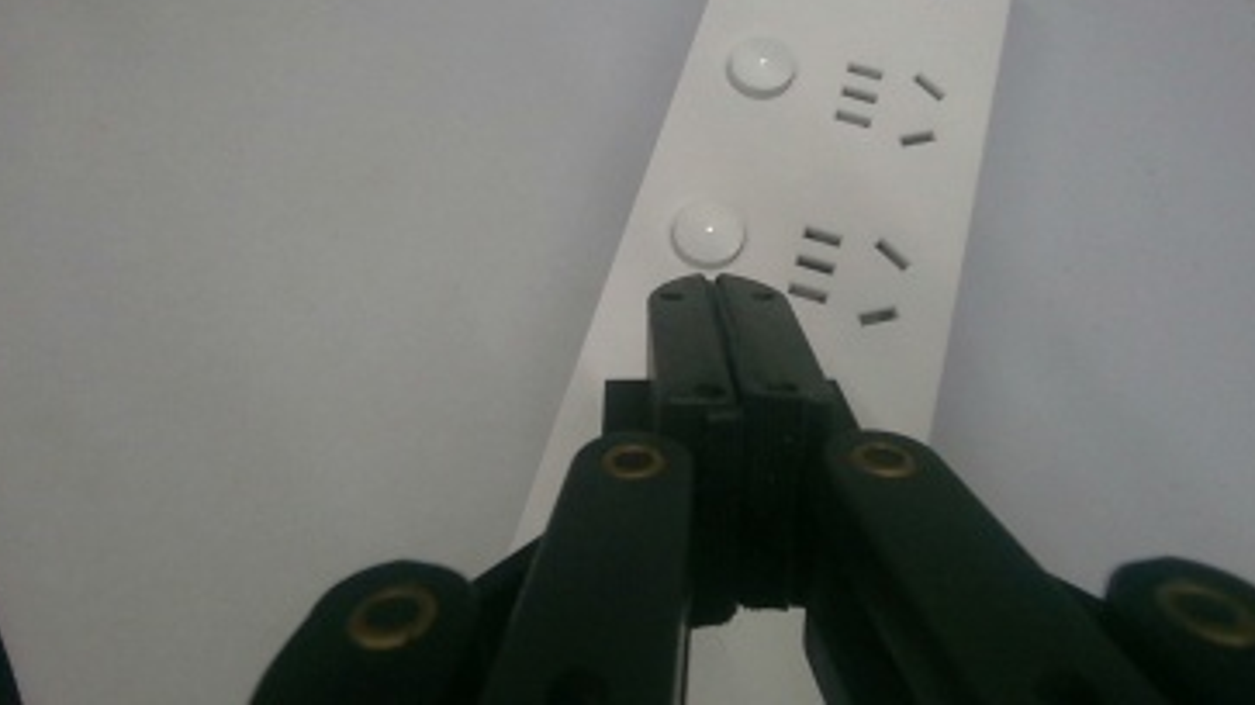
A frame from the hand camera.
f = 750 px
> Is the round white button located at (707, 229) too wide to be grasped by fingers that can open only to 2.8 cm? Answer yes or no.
No.
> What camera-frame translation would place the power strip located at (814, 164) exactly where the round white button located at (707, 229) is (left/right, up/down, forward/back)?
Left: 2.3 cm / down: 1.4 cm / back: 0.7 cm.
